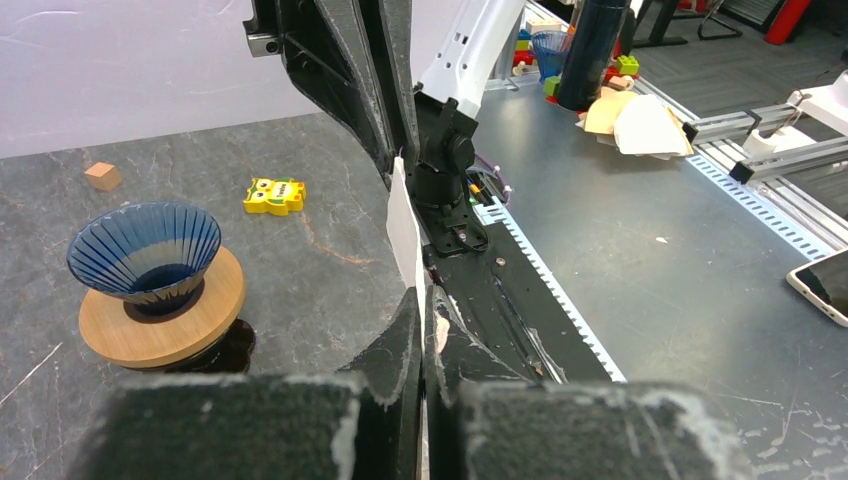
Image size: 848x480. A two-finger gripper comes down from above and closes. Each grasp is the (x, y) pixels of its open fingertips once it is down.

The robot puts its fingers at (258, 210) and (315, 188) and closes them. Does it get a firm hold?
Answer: No

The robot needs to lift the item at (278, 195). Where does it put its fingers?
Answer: [[278, 219], [297, 180]]

